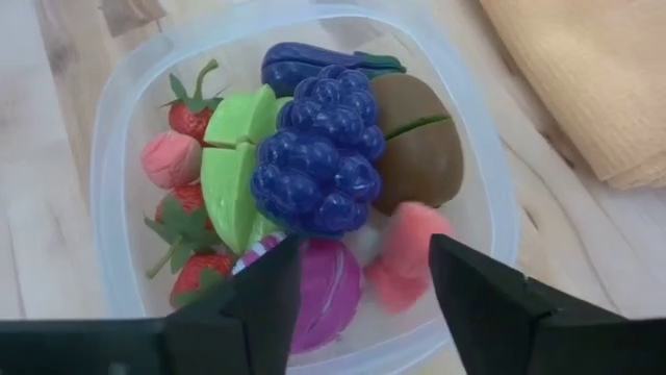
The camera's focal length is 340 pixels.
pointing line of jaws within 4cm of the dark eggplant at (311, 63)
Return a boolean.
False

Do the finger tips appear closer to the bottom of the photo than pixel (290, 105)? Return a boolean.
True

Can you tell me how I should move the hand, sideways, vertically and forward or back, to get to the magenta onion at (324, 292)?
1.4cm left, then 2.3cm down, then 0.7cm forward

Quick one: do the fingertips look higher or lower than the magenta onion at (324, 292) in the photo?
Higher

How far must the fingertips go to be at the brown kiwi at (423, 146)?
5.0cm

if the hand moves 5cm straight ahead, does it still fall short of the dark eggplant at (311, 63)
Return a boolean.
True

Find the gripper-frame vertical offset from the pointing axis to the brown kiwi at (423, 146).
2.5cm up

